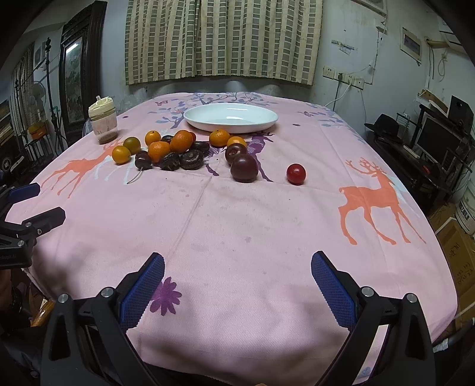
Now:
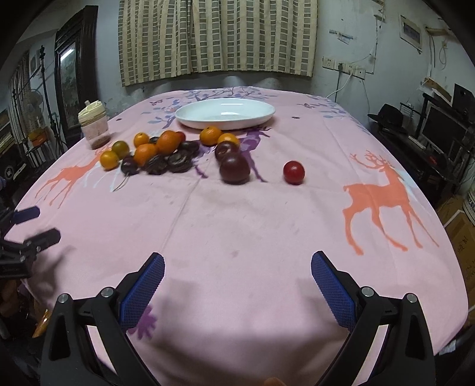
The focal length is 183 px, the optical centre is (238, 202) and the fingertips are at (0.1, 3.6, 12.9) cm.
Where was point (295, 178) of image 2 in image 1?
[297, 179]
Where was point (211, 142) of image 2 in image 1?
[220, 144]
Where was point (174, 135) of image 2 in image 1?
[187, 135]
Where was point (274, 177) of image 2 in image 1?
[278, 178]
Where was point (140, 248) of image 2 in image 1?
[159, 235]
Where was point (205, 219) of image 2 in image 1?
[220, 211]
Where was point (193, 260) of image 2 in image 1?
[210, 244]
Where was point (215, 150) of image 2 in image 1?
[225, 151]
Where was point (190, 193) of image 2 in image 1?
[204, 188]
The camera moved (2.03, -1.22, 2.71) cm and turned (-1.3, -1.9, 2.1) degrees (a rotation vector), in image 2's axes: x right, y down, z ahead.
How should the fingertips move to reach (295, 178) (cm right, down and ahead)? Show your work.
Same point in image 1: (297, 179)
Lens distortion: small
Corrected for the turn = (297, 179) rotated by (1.3, 1.9, -2.1) degrees = (303, 172)
Shift in x = 303 − 295 = 8 px, too small to triangulate
Depth ≈ 23.1 cm
Right of the camera ≈ 7.4 cm
Down from the camera ≈ -3.1 cm
Offset = (right, down, depth) − fingertips = (7.4, -3.1, 23.1) − (0.1, 3.6, 12.9) = (7.3, -6.7, 10.2) cm
Between the fingers? no
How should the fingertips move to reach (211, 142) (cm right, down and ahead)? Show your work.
Same point in image 1: (220, 144)
Lens distortion: small
Corrected for the turn = (220, 144) rotated by (1.3, 1.9, -2.1) degrees = (224, 140)
Shift in x = 224 − 211 = 13 px
Pixels from centre = 224 − 238 = -14 px
Depth = (focal length × move right − pixels from centre × move ahead) / shift = (183 × 2.03 − (-14) × 2.71) / 13 = (371.49 − (-37.94)) / 13 = 409.43 / 13 = 31.5 cm
Right of the camera ≈ -4.8 cm
Down from the camera ≈ -10.7 cm
Offset = (right, down, depth) − fingertips = (-4.8, -10.7, 31.5) − (0.1, 3.6, 12.9) = (-4.9, -14.3, 18.6) cm
Between the fingers? no
